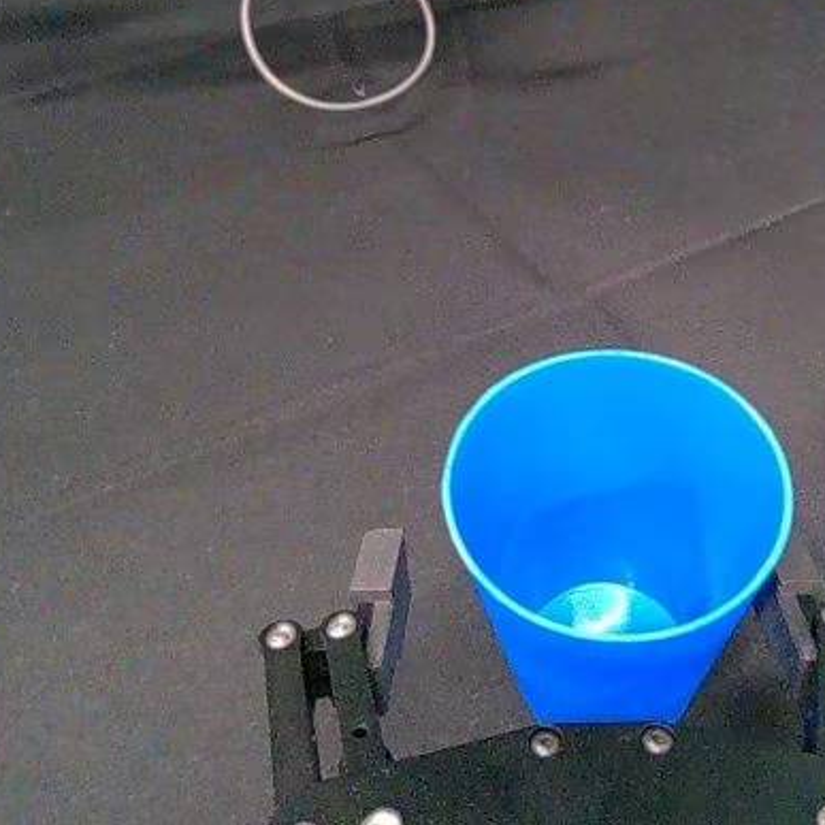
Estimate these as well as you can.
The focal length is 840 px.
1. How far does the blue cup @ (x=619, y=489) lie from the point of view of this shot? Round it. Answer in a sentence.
The blue cup @ (x=619, y=489) lies at roughly 0.20 meters from the camera.
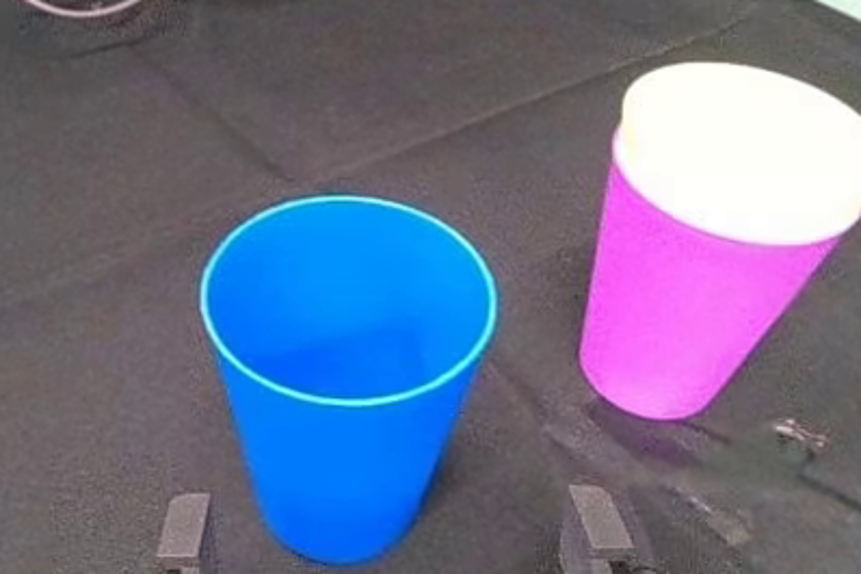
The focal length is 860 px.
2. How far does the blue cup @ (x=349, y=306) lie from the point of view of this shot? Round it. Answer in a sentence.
The blue cup @ (x=349, y=306) lies at roughly 0.23 meters from the camera.
